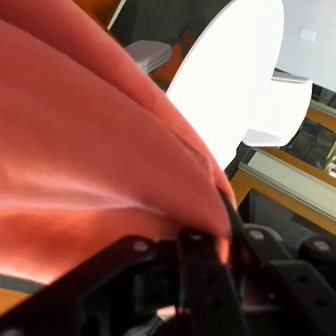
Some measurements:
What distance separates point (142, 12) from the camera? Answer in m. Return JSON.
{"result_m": 1.923}

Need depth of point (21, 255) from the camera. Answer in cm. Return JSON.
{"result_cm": 16.0}

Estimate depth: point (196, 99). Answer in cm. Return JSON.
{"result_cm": 124.3}

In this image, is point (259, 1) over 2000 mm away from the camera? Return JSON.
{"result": false}

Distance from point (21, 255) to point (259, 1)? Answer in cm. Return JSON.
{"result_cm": 127.8}

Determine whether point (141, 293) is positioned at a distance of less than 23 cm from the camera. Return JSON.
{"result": true}

